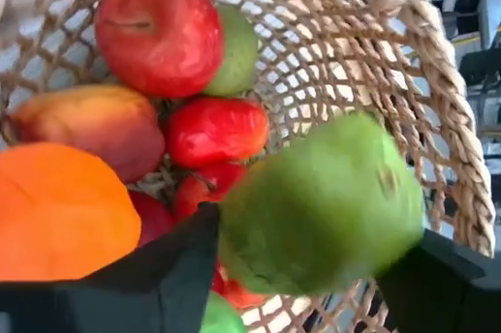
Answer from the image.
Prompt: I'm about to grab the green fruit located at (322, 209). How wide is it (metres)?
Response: 0.038 meters.

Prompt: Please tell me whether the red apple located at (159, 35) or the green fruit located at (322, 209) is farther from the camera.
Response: The red apple.

